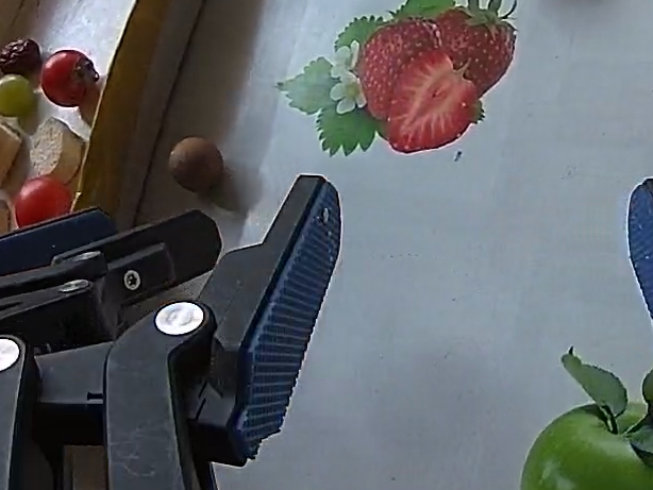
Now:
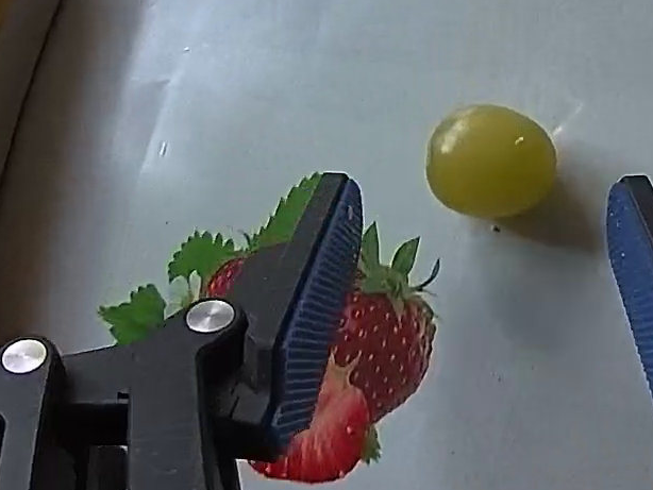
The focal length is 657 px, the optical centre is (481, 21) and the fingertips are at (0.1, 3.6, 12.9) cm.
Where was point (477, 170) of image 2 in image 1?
out of view
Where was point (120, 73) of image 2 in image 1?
out of view
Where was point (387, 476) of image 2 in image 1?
[488, 130]
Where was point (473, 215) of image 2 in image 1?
out of view
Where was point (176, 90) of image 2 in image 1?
out of view
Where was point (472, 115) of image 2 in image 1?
out of view
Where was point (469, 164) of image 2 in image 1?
out of view
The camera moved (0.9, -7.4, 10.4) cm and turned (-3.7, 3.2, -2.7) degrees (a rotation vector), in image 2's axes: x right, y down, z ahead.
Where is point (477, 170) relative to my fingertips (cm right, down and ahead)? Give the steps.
In image 1: out of view, so can't triangulate
Estimated depth ≈ 12.6 cm
Right of the camera = (x − centre x) × depth / focal length = (477 − 481) × 12.6 / 657 = -0.1 cm
Down from the camera = (y − centre y) × depth / focal length = (170 − 21) × 12.6 / 657 = 2.9 cm
From the fingertips = (right, down, depth) − fingertips = (-0.1, 2.9, 12.6) − (0.1, 3.6, 12.9) = (-0.2, -0.7, -0.3) cm
Between the fingers? yes
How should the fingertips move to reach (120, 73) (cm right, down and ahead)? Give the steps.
In image 1: out of view, so can't triangulate
Estimated depth ≈ 18.1 cm
Right of the camera ≈ -11.2 cm
Down from the camera ≈ 1.6 cm
From the fingertips = (right, down, depth) − fingertips = (-11.2, 1.6, 18.1) − (0.1, 3.6, 12.9) = (-11.3, -2.0, 5.2) cm
Between the fingers? no
